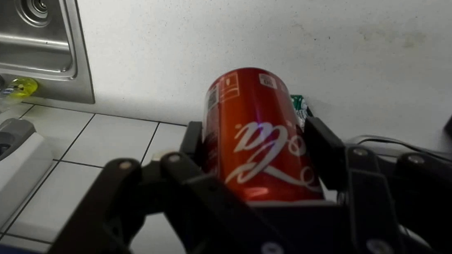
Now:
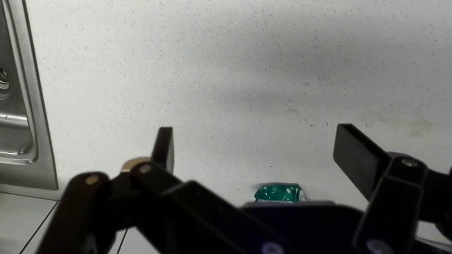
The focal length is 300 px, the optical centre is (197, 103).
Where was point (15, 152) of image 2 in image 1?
[58, 70]
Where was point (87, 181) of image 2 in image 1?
on the gripper
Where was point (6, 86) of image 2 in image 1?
[44, 15]
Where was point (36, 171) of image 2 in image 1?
[76, 86]
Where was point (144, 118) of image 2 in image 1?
[167, 36]
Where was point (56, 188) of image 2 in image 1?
[93, 102]
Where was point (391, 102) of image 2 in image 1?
[388, 14]
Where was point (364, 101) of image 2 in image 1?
[364, 14]
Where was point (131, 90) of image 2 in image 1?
[155, 9]
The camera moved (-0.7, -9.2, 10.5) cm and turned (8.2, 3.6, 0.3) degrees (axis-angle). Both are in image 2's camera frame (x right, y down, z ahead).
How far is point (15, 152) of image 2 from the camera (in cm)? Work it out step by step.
In image 1: (58, 70)
Lens distortion: small
Corrected for the turn = (58, 70) rotated by (-8.2, -3.6, -0.3) degrees = (35, 114)
Disparity in y = 114 - 152 = -38 px
Pixels from centre = 114 - 103 = 11 px
Depth = (focal length · move down - pixels from centre · move ahead) / disparity = (300 · (-9.2) - 11 · 10.5) / (-38) = (-2760 - 115.5) / (-38) = -2875.5 / (-38) = 75.7 cm
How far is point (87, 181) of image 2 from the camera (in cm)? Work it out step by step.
In image 1: it moves with the camera, so can't triangulate
Estimated depth ≈ 10.5 cm
